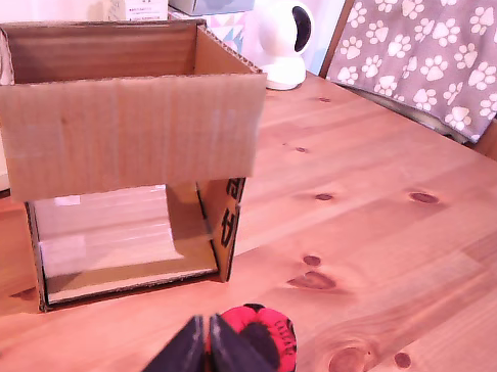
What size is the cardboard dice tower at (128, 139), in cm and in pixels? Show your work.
Actual size: about 19.1 cm
Edges: (126, 23), (132, 289)
Apparent size = sqrt((132 - 126)^2 + (289 - 23)^2) = 266 px
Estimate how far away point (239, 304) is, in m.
0.36
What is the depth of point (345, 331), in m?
0.34
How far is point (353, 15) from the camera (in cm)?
69.9
